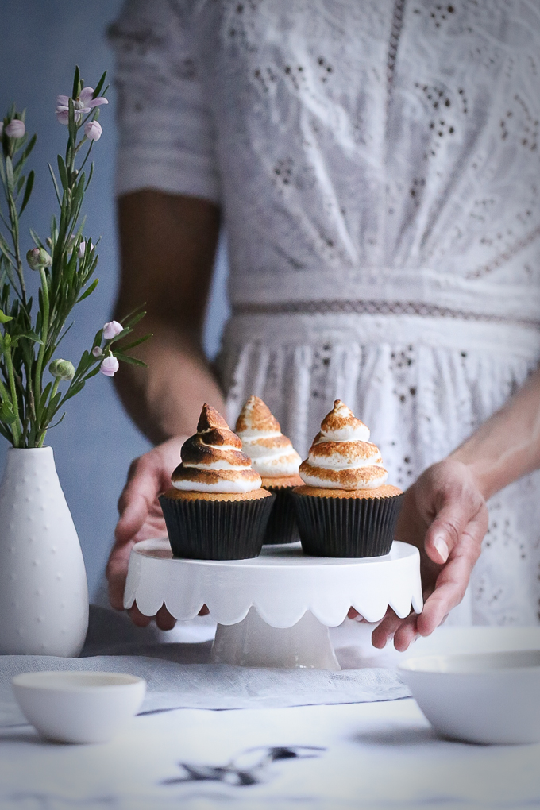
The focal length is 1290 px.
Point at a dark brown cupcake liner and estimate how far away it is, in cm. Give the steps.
Location: (216, 527)
Edges: (167, 526), (265, 527)
Size in pixels = √((265 - 167)² + (527 - 526)²) = 98 px
True size ≈ 6.5 cm
Depth = focal length · true size / size in pixels = 1290 · 6.5 / 98 = 85.6 cm
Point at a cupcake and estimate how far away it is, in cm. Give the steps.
Location: (214, 496)
Edges: (210, 406), (219, 558)
Size in pixels = √((219 - 210)² + (558 - 406)²) = 152 px
True size ≈ 10.2 cm
Depth = focal length · true size / size in pixels = 1290 · 10.2 / 152 = 86.6 cm
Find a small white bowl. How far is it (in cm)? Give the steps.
Location: (78, 703)
Edges: (17, 700), (139, 703)
Size in pixels = √((139 - 17)² + (703 - 700)²) = 122 px
True size ≈ 6.6 cm
Depth = focal length · true size / size in pixels = 1290 · 6.6 / 122 = 69.8 cm
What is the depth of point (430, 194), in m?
1.130
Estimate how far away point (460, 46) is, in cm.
113.8
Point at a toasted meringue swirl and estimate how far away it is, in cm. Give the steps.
Location: (343, 454)
Edges: (334, 402), (352, 488)
Size in pixels = √((352 - 334)² + (488 - 402)²) = 88 px
True size ≈ 6.1 cm
Depth = focal length · true size / size in pixels = 1290 · 6.1 / 88 = 89.4 cm
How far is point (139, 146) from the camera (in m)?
1.138
